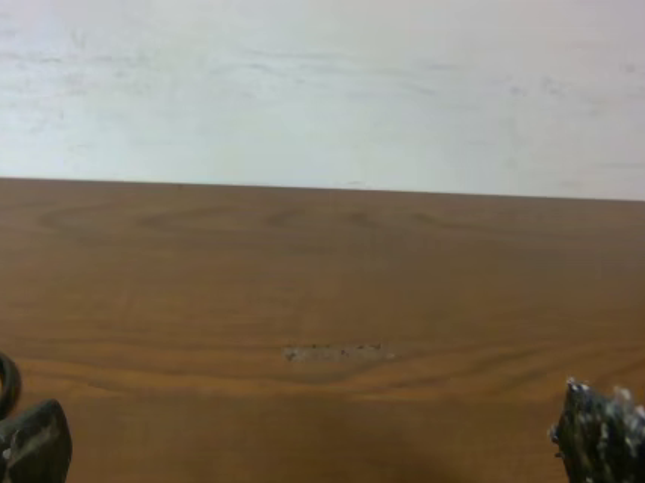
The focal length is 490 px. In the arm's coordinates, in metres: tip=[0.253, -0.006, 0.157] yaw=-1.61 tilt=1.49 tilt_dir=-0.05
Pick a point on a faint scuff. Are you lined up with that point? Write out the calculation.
Faint scuff: at (336, 355)
Where the gripper would land if it went straight down: below the picture
Gap right in the picture ≈ 0.032 m
Gap up in the picture ≈ 0.216 m
Picture right, in the arm's axes = (cos(yaw), sin(yaw)) = (cos(-1.61), sin(-1.61)) = (-0.039, -0.999)
Picture up, in the arm's axes = (-sin(yaw), cos(yaw)) = (0.999, -0.039)
Move = gap right × picture right + gap up × picture up = 0.032 × (-0.039, -0.999) + 0.216 × (0.999, -0.039) = (0.215, -0.040) m
New position = tip + move = (0.253, -0.006) + (0.215, -0.040) = (0.468, -0.046) m
Distance to move = √(0.215² + (-0.040)²) = 0.219 m
Lined up (within 0.02 m)? 0.219 ≥ 0.02, so no
